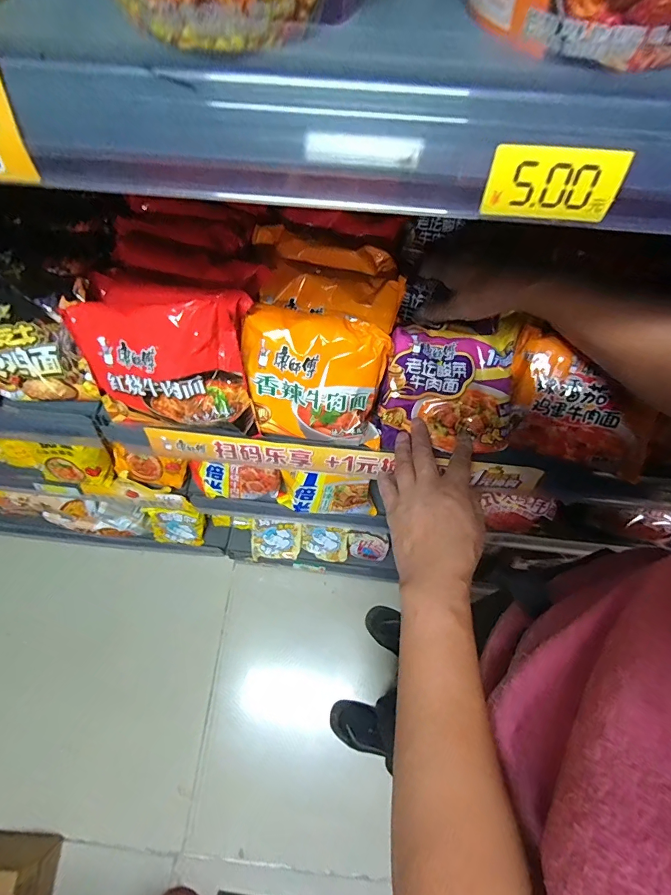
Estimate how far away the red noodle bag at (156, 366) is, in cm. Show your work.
Edge pixels: (62, 309), (249, 309)
True size ≈ 18.3 cm
Size in pixels = 249 − 62 = 187 px
Focal length ≈ 420 px
Depth = focal length × true size ÷ size in pixels = 420 × 18.3 ÷ 187 = 41.1 cm
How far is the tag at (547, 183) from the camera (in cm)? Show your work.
Edge pixels: (487, 179), (621, 188)
True size ≈ 5.3 cm
Size in pixels = √((621 − 487)² + (188 − 179)²) = 134 px
Depth = focal length × true size ÷ size in pixels = 420 × 5.3 ÷ 134 = 16.6 cm
